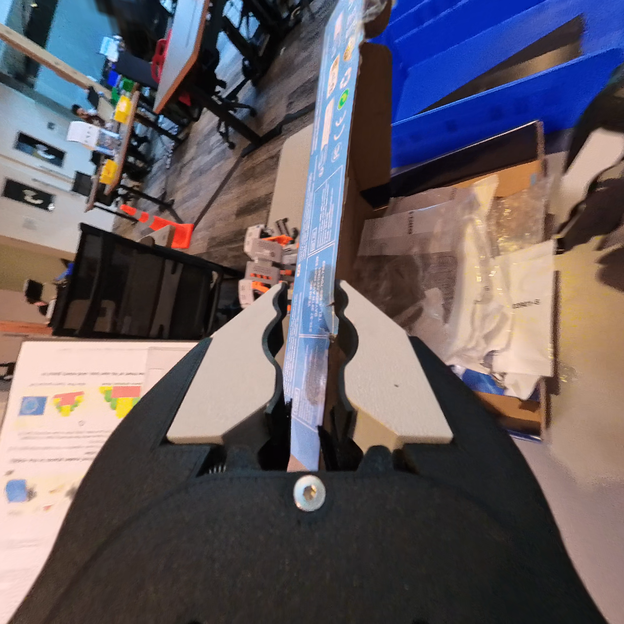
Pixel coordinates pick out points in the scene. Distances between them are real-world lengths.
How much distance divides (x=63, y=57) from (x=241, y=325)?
8188 mm

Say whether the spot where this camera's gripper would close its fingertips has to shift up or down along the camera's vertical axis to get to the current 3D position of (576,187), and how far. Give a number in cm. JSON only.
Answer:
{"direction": "up", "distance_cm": 9.2}

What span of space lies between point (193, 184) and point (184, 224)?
0.684m

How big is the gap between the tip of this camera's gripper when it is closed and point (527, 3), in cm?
51.4

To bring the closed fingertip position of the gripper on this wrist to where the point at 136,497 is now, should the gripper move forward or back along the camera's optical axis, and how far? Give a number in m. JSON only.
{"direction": "back", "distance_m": 0.100}

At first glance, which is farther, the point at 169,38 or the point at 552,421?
the point at 169,38

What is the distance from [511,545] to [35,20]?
842.0 centimetres

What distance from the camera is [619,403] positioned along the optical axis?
0.239 meters

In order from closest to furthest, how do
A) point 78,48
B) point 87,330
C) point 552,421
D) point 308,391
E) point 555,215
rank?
point 308,391 → point 552,421 → point 555,215 → point 87,330 → point 78,48

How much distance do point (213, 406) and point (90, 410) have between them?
38.2cm

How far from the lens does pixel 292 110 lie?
2.090 meters

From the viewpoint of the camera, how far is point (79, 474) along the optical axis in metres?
0.317

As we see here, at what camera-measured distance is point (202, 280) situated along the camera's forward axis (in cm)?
146.3

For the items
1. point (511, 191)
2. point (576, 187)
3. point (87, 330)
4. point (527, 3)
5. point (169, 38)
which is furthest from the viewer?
point (169, 38)

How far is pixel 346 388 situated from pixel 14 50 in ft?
28.192

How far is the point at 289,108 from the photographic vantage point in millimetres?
2127

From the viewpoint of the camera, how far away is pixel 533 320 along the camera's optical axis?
24.5cm

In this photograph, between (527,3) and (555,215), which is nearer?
(555,215)

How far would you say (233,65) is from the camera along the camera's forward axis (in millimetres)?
3114

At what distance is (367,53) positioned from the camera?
7.64 inches

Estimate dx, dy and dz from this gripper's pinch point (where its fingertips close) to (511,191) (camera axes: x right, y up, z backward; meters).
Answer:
(0.243, 0.131, -0.168)

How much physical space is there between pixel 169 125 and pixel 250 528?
20.019ft

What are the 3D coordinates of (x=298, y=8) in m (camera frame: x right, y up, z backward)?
(-0.113, 2.598, -2.242)

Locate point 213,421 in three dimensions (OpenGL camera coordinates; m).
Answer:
(-0.025, -0.028, -0.066)

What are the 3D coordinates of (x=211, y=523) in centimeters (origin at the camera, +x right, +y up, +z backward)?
(-1.7, -3.7, -4.5)

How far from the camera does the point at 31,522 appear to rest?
30.3cm

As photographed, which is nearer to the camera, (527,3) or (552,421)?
(552,421)
